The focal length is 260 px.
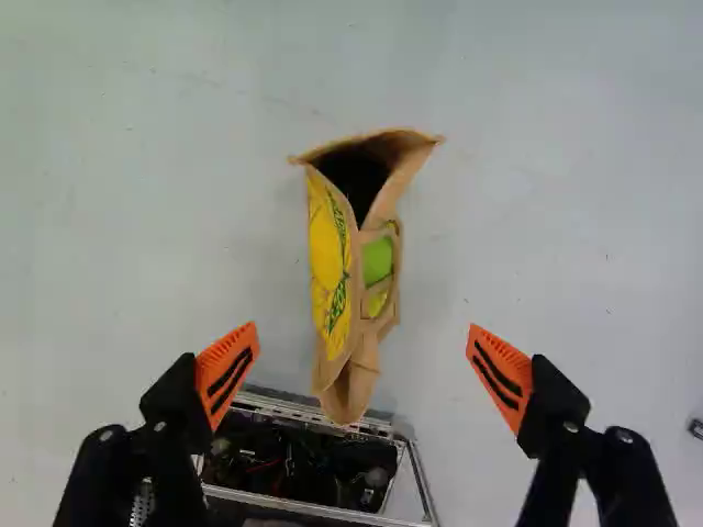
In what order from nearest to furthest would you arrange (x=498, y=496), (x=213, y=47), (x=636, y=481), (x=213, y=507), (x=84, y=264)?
1. (x=636, y=481)
2. (x=213, y=507)
3. (x=213, y=47)
4. (x=84, y=264)
5. (x=498, y=496)

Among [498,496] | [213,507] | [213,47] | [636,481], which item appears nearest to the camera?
[636,481]

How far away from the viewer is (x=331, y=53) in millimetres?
593

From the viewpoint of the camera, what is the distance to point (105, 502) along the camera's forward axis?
3.20 inches

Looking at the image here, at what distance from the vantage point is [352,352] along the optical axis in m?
0.443

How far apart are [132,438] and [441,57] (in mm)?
809

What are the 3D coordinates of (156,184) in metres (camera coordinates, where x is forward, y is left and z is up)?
(0.631, 0.499, 0.217)

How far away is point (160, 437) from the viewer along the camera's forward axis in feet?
0.325

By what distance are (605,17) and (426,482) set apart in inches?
45.81

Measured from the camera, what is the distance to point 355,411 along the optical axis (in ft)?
1.413

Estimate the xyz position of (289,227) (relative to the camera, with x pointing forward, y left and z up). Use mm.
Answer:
(662, 182, 117)

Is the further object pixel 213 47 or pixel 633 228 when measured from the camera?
pixel 633 228

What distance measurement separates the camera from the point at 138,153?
2.020 ft

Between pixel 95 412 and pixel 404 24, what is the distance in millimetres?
1304

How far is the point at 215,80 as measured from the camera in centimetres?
59.4

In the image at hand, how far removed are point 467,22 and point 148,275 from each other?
38.83 inches

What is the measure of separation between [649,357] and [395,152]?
102.2 cm

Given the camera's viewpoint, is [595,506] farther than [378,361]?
Yes

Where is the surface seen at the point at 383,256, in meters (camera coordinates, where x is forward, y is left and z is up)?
(0.591, -0.050, 0.040)

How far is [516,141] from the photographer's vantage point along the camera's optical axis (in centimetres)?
64.7

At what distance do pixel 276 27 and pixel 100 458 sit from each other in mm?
795

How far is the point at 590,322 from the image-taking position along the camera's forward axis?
2.454 feet

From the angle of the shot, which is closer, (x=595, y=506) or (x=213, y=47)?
(x=213, y=47)
